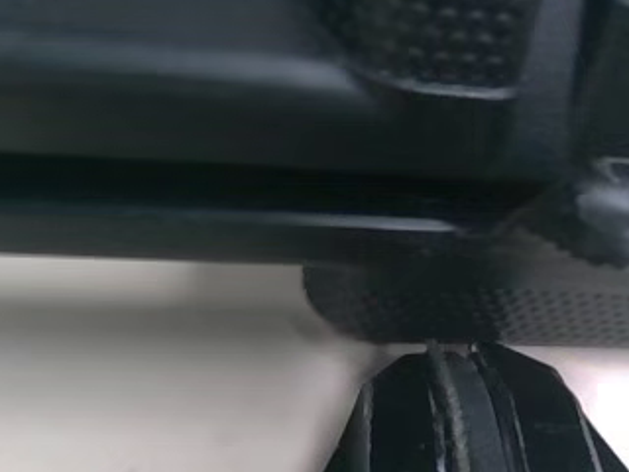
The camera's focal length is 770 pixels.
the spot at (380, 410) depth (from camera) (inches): 3
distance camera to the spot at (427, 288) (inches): 3
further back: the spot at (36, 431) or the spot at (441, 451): spot at (36, 431)
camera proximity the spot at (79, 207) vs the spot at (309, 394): spot at (79, 207)
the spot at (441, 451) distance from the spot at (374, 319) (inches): 1
